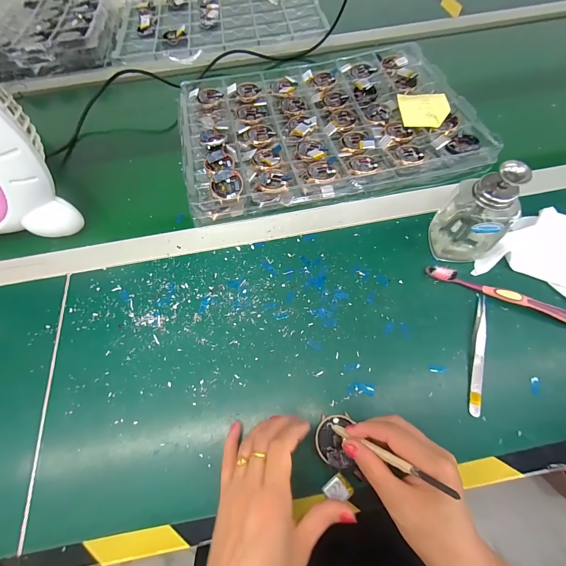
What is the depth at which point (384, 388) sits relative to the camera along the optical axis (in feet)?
0.988

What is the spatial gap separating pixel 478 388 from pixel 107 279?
441 millimetres

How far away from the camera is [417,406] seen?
292 millimetres

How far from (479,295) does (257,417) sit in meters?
0.285

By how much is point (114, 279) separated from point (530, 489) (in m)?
1.212

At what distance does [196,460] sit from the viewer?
27.8 centimetres

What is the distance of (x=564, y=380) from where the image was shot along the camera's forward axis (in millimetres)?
295

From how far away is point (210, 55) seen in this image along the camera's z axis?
0.577 meters

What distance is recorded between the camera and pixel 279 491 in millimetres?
212

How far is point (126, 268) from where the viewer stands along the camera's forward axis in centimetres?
37.7

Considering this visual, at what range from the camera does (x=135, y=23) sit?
2.149ft

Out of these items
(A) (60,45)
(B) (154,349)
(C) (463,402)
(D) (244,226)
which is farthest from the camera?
(A) (60,45)

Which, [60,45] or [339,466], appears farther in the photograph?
[60,45]

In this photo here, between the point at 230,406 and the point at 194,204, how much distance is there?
24.4 cm

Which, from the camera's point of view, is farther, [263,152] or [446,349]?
[263,152]

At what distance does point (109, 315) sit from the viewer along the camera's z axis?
13.73 inches

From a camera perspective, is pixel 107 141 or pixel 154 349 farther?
pixel 107 141

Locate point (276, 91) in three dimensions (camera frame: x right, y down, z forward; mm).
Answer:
(-12, -337, 512)

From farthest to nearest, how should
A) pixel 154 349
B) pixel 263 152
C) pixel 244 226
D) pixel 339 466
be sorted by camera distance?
1. pixel 263 152
2. pixel 244 226
3. pixel 154 349
4. pixel 339 466

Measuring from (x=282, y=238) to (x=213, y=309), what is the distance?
129 mm

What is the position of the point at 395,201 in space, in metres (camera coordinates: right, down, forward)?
(0.153, -0.111, 0.395)

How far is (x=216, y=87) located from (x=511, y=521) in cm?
130.9

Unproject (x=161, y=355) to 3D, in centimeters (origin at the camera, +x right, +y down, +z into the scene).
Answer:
(-13.6, 8.1, 32.6)
